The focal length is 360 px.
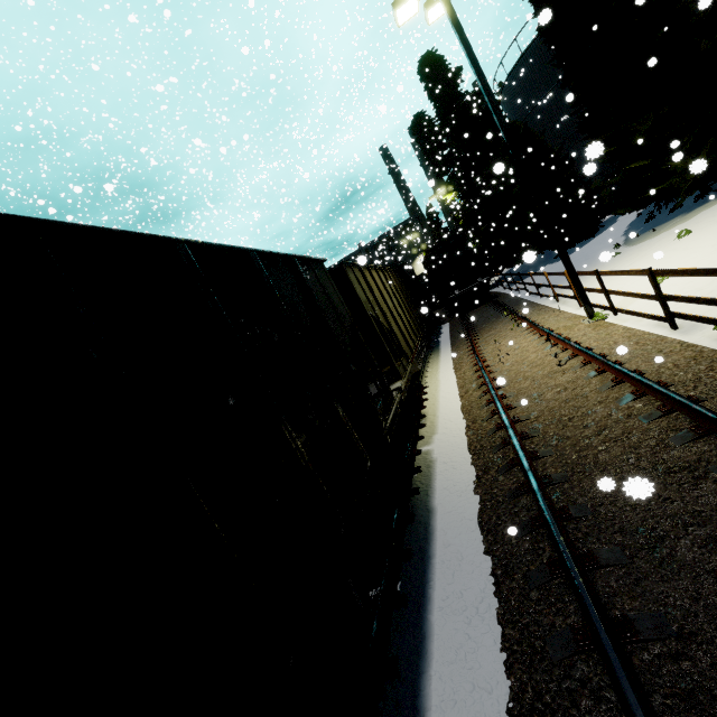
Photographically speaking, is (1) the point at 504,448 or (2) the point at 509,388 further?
(2) the point at 509,388

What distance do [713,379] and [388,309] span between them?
271 inches

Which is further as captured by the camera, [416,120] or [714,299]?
[416,120]

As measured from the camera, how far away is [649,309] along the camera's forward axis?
8.71m

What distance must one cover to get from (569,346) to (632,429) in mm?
4218

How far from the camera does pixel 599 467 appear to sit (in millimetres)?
4516

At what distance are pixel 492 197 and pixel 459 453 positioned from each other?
23886 mm

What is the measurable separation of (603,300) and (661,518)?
9.65 meters

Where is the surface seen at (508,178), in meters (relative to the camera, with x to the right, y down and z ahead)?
(10.46, -12.58, 25.08)

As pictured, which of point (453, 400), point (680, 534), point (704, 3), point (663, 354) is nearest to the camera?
point (680, 534)

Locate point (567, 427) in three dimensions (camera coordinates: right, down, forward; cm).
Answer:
(333, 110, 571)

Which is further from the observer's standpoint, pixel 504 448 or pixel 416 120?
pixel 416 120

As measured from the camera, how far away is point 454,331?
2042 centimetres

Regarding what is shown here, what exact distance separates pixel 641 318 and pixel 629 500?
662cm

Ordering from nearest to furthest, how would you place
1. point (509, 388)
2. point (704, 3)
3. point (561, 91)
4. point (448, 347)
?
point (704, 3) < point (509, 388) < point (448, 347) < point (561, 91)

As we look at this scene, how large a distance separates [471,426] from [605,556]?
435 cm

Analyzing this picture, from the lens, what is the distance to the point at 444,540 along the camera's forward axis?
470cm

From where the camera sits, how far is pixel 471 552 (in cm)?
436

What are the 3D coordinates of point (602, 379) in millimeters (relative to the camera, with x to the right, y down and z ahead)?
(4466, 380, 6570)

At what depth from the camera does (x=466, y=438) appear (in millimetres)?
7297

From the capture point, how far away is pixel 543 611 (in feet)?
10.6

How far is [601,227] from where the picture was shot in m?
21.6

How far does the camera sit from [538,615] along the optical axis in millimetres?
3223
